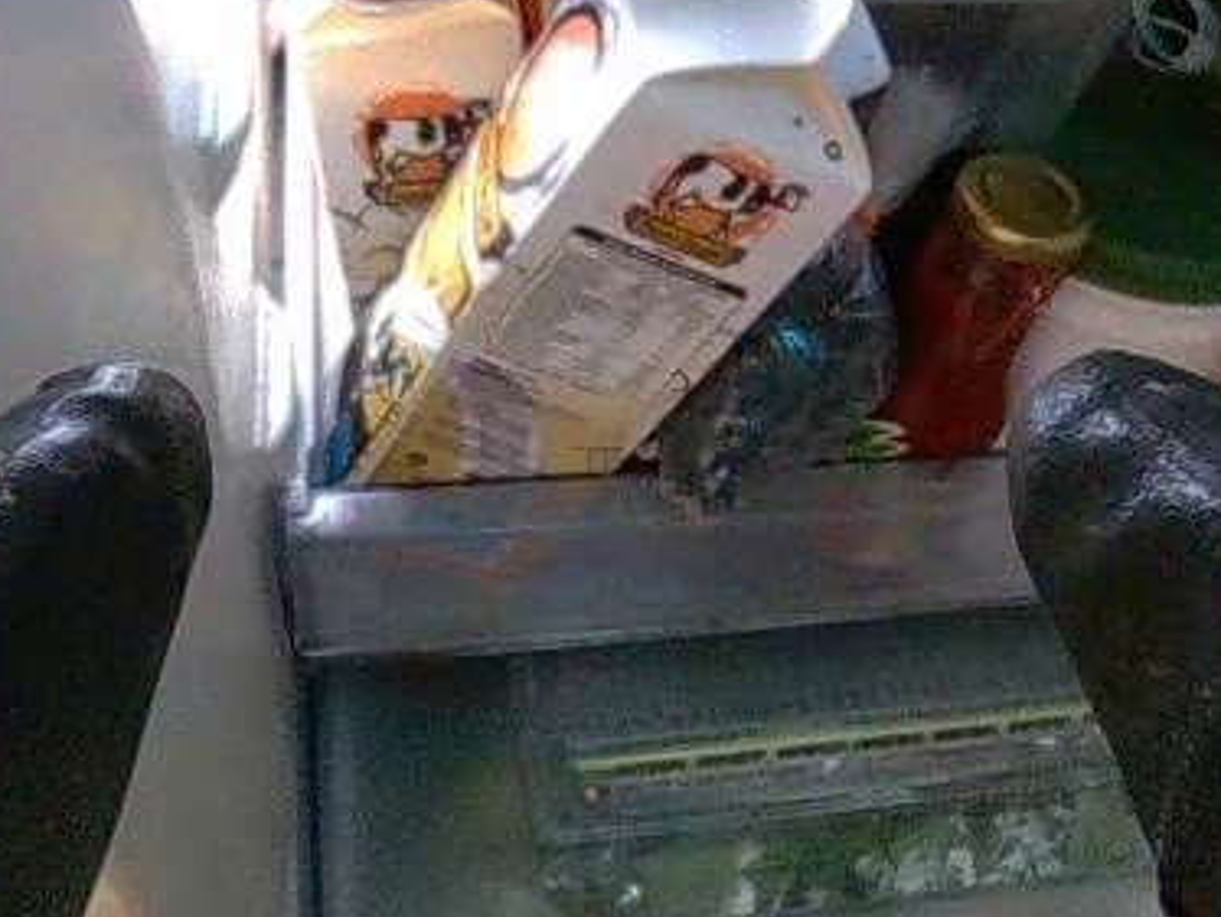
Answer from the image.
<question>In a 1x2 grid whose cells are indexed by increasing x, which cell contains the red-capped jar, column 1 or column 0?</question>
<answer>column 1</answer>
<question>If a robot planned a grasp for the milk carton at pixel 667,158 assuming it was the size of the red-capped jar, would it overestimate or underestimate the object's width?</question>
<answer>underestimate</answer>
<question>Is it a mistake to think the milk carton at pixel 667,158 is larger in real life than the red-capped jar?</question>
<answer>no</answer>
